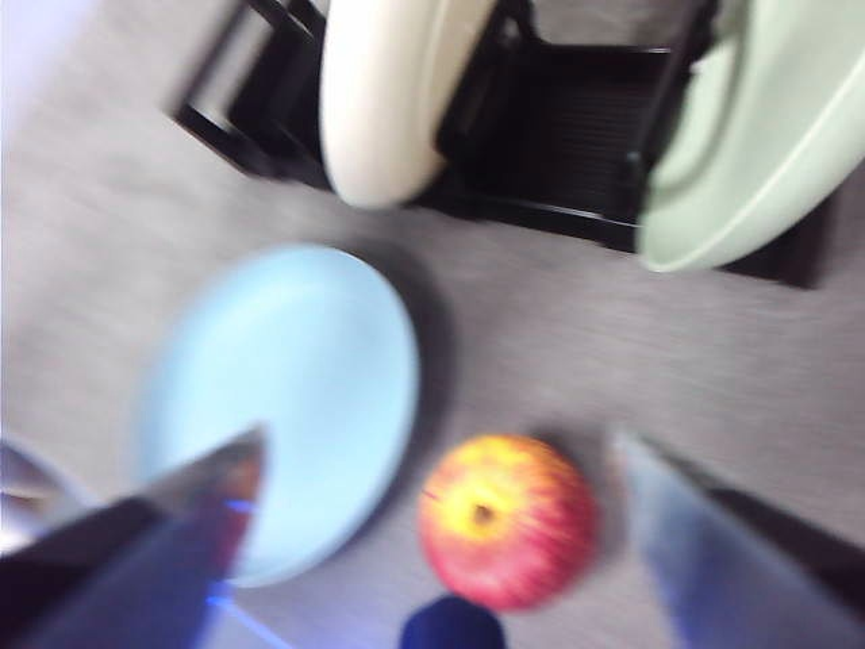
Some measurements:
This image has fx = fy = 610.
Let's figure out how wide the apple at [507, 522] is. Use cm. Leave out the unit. 7.7
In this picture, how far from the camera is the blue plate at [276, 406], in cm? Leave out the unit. 37.8
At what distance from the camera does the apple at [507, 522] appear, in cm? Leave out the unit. 23.7
